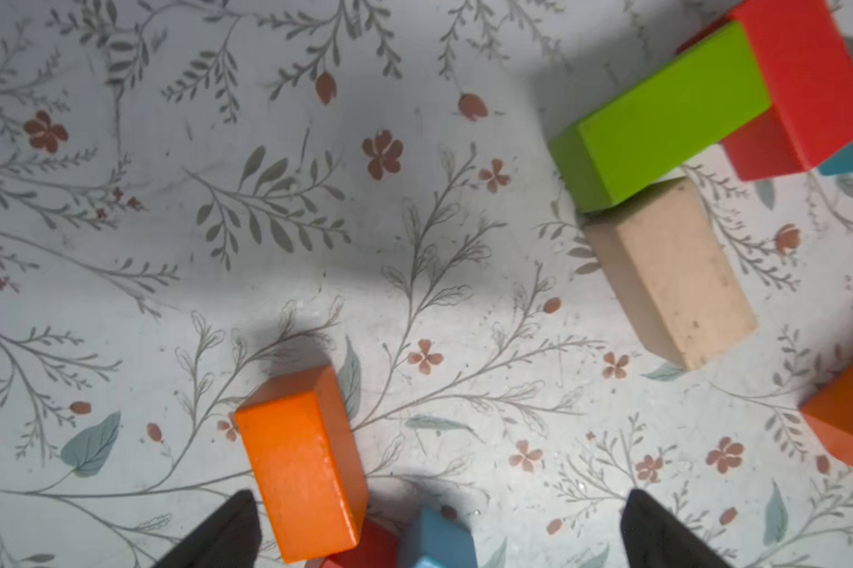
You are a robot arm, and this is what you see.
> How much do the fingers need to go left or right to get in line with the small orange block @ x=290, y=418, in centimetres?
5.2 to the left
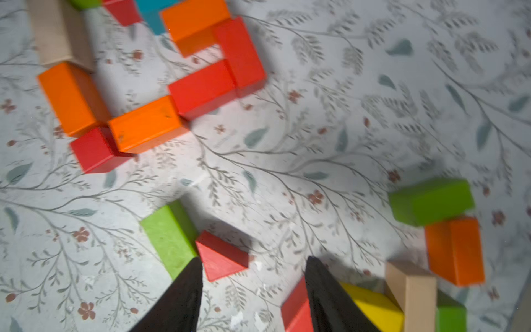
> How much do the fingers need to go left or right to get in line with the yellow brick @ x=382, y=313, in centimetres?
11.9 to the right
